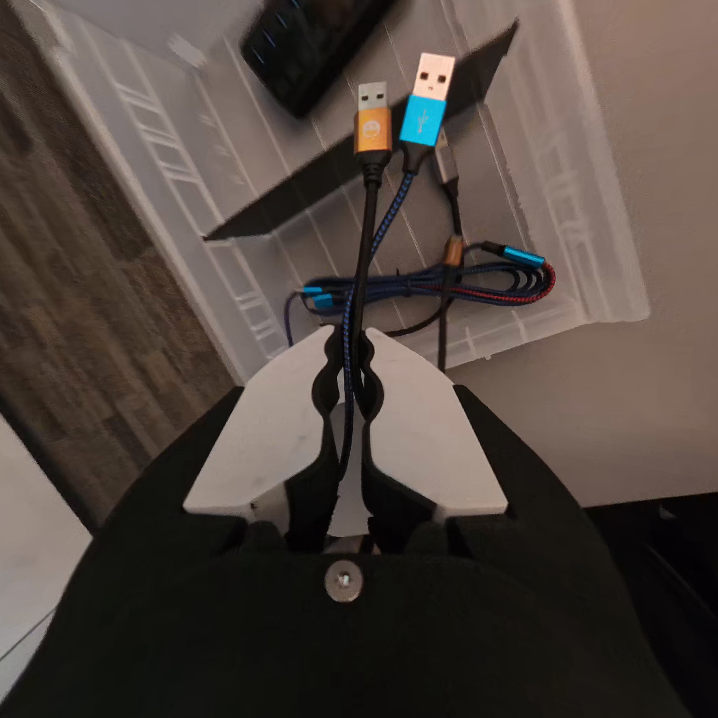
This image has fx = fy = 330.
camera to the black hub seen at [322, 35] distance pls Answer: 7.7 inches
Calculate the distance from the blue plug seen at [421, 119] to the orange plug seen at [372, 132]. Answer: 0.7 inches
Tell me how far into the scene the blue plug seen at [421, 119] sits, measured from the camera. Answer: 4.5 inches
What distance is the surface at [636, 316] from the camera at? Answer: 5.8 inches
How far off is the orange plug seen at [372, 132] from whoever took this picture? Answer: 4.4 inches
